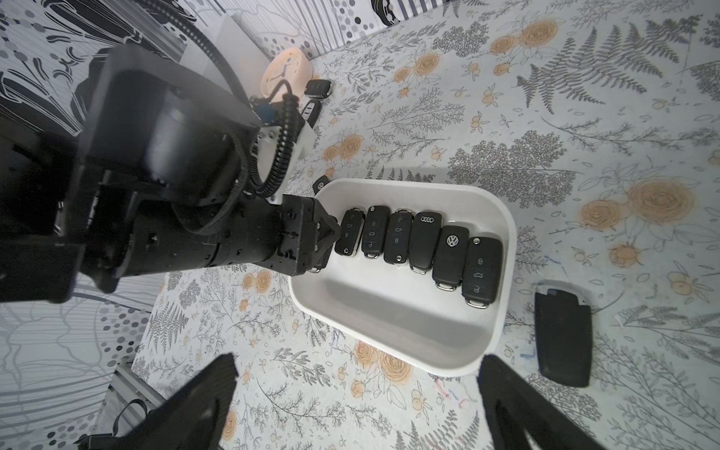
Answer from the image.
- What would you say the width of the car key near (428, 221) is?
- Probably around 3.1cm.
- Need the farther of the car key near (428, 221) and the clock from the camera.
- The clock is the farther one.
